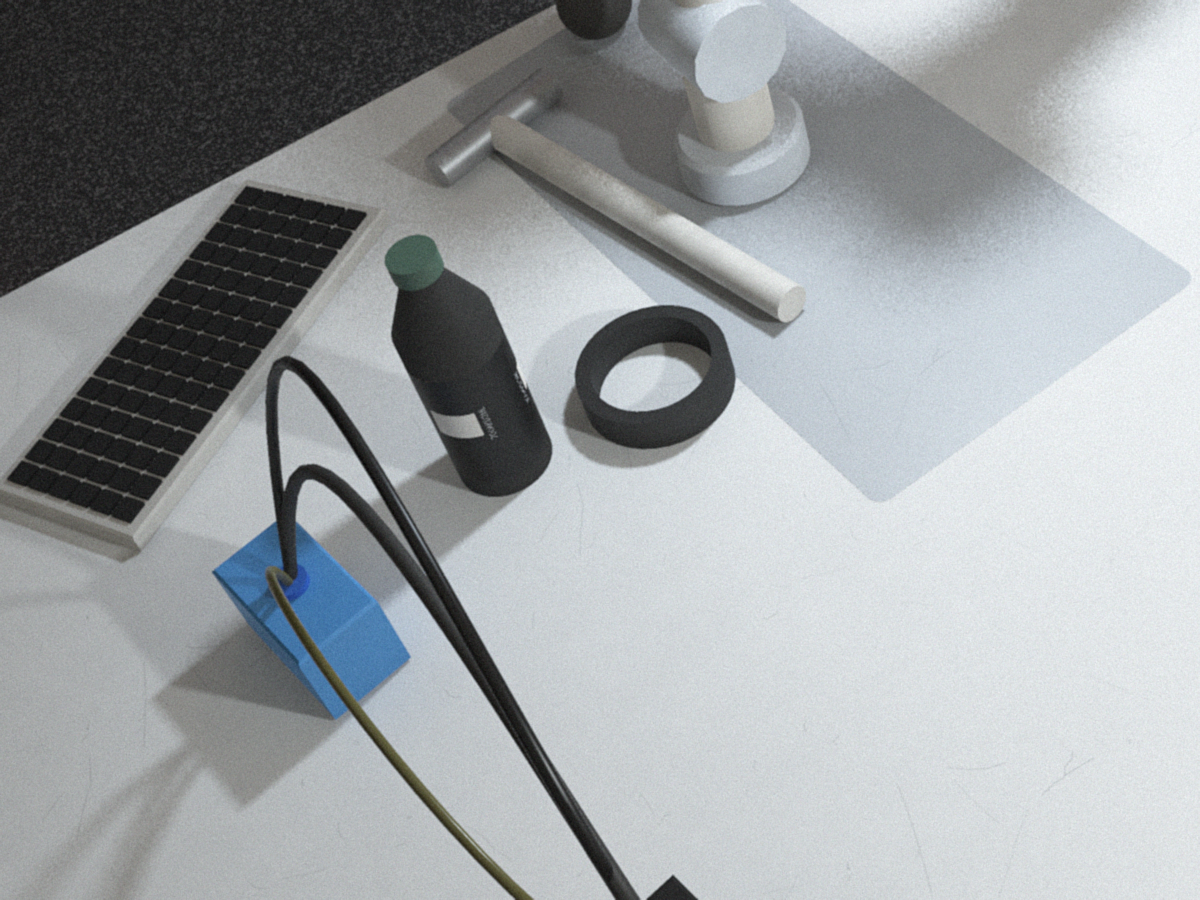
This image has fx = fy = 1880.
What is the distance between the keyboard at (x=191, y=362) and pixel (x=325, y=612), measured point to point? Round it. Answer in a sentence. The keyboard at (x=191, y=362) and pixel (x=325, y=612) sit about 29 cm from each other.
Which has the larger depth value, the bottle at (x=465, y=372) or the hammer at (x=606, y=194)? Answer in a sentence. Of the bottle at (x=465, y=372) and the hammer at (x=606, y=194), the one sitting further away is the hammer.
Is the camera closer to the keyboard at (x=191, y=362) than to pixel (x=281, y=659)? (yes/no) no
